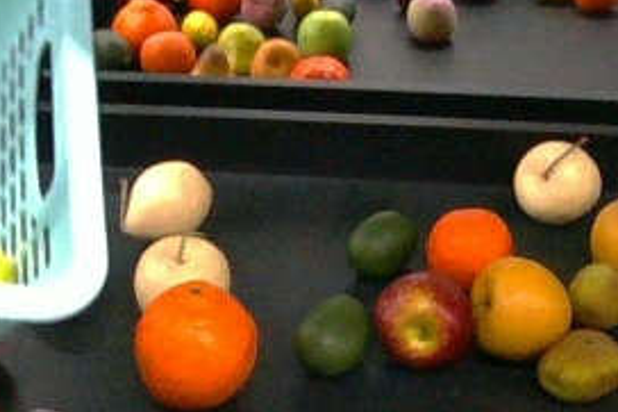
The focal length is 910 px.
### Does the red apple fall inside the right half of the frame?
yes

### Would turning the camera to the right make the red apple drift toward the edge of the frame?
no

